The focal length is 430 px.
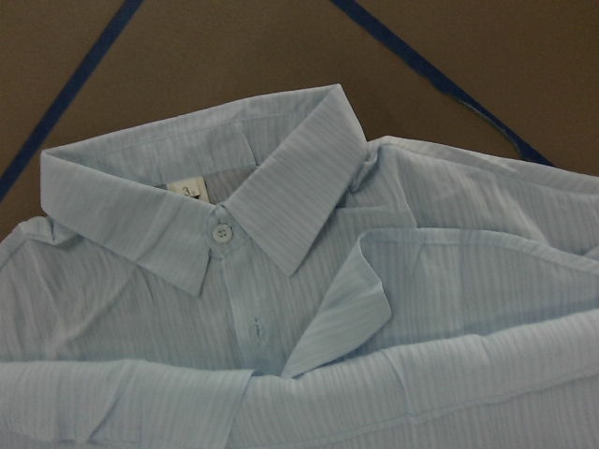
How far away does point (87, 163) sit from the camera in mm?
287

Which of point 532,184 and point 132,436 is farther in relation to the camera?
point 132,436

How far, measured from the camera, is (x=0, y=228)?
0.968ft

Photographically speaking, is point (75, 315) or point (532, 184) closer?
point (532, 184)

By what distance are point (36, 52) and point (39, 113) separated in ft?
0.13

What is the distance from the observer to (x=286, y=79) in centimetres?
28.0

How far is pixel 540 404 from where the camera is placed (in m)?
0.28

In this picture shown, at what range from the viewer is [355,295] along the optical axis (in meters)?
0.28

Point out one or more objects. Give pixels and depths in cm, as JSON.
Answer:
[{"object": "label", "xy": [189, 189], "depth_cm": 28.6}, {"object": "collar", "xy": [281, 187], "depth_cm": 28.3}]

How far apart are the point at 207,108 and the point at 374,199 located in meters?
0.12

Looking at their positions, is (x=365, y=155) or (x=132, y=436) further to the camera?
(x=132, y=436)

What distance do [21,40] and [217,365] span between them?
0.25m

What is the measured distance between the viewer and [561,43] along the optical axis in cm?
26.8

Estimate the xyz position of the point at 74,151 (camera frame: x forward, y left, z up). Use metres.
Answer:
(0.285, 0.149, 0.048)

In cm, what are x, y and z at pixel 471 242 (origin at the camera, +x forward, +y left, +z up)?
(28.0, -11.0, -1.3)

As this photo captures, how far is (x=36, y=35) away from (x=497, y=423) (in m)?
0.40

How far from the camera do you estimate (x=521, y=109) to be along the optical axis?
0.893 feet

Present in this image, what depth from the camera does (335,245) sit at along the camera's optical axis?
0.28 meters
